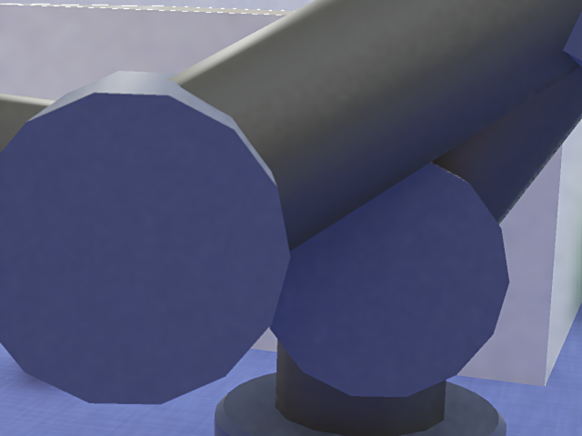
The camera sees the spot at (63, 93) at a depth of thirty-three inches.
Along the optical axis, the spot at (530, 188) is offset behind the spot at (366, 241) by eight inches.
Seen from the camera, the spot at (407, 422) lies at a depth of twenty-two inches.
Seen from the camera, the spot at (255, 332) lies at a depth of sixteen inches.
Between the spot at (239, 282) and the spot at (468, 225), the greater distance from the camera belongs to the spot at (468, 225).
